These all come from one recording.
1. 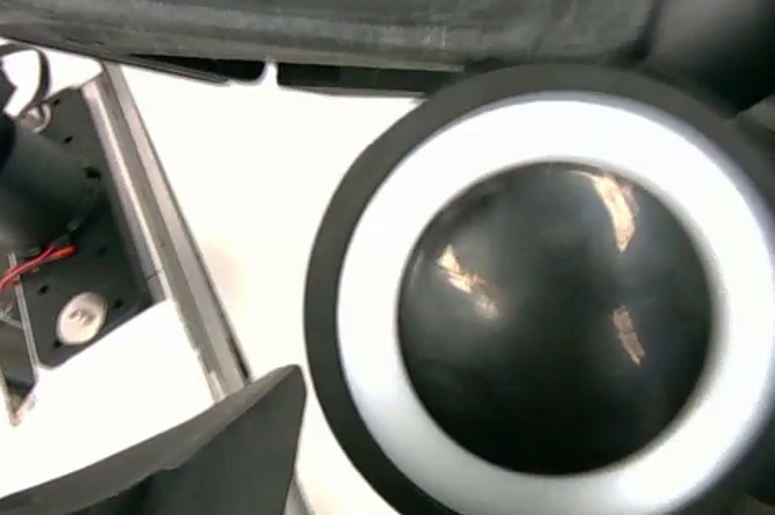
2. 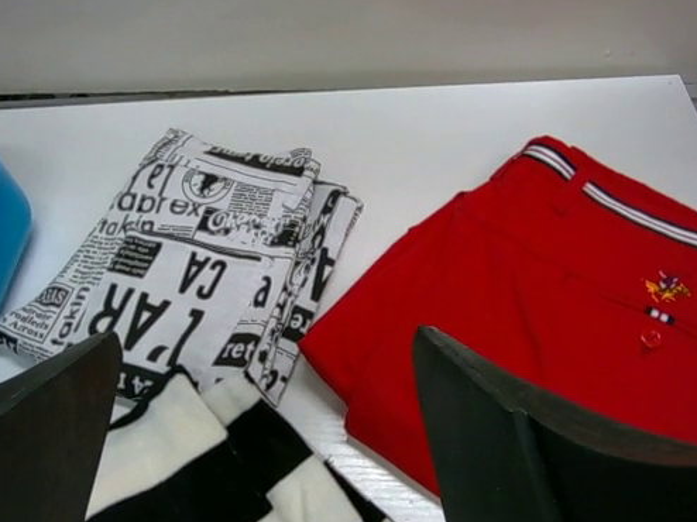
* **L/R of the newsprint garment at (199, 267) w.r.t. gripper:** left
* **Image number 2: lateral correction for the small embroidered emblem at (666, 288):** right
